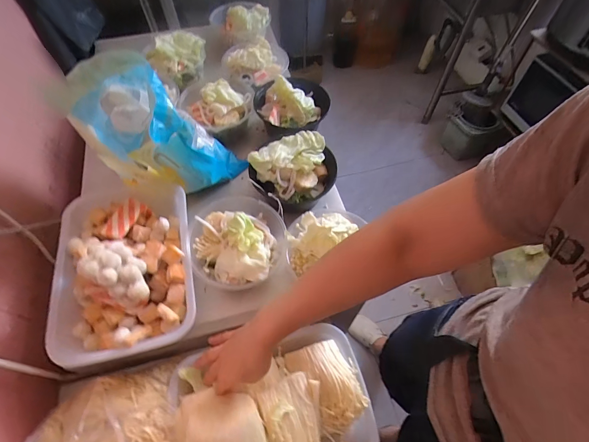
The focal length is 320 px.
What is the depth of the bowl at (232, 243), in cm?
55.1
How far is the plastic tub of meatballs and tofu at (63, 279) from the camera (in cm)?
50.9
